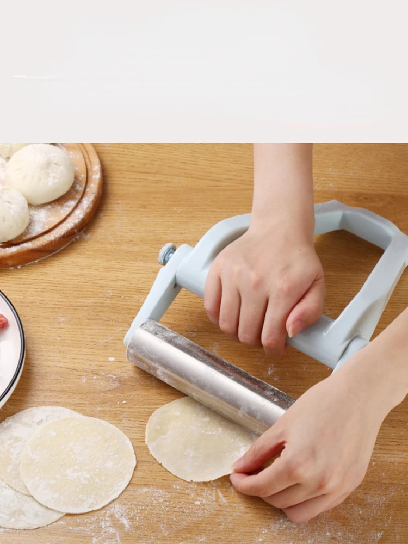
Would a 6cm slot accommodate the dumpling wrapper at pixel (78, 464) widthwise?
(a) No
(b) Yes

(a) No

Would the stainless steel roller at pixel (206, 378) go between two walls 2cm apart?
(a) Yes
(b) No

(b) No

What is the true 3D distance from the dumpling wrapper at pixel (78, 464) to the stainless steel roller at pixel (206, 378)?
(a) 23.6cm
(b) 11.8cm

(b) 11.8cm

